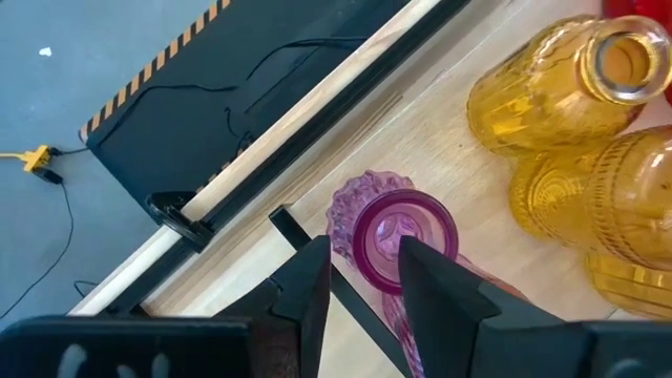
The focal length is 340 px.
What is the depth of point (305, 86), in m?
0.732
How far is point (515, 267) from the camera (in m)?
0.227
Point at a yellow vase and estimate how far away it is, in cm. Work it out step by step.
Location: (559, 99)
Edge pixels: (559, 21), (579, 144)
Apparent size = √((579 - 559)² + (144 - 21)²) = 125 px
Actual size ≈ 5.9 cm
Depth = focal length · actual size / apparent size = 340 · 5.9 / 125 = 16.0 cm
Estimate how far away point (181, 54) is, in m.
1.166
